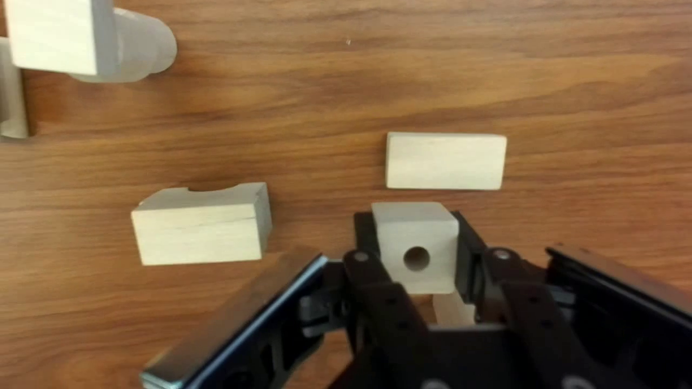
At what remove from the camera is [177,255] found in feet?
0.630

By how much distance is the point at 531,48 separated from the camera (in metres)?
0.202

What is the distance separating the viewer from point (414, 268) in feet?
0.505

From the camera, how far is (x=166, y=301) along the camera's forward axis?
250mm

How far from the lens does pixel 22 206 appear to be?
23.4cm

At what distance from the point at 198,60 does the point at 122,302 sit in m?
0.158

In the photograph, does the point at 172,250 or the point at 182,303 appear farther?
the point at 182,303

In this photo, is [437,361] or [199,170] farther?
[199,170]

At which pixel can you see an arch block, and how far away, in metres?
(198, 238), 0.189 metres

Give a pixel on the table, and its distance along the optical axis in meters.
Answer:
(446,161), 0.205 meters

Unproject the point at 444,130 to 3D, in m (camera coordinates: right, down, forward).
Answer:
(0.053, -0.036, 0.215)

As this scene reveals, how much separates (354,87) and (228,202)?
0.290 feet

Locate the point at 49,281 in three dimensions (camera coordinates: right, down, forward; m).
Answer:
(-0.186, 0.054, 0.248)

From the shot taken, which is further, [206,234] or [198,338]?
[206,234]

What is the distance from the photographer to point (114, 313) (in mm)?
254

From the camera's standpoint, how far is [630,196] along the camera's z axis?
222 mm

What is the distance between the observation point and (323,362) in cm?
26.1

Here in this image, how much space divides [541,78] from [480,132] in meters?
0.040

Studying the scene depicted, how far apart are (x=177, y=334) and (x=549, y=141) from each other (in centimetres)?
25.3
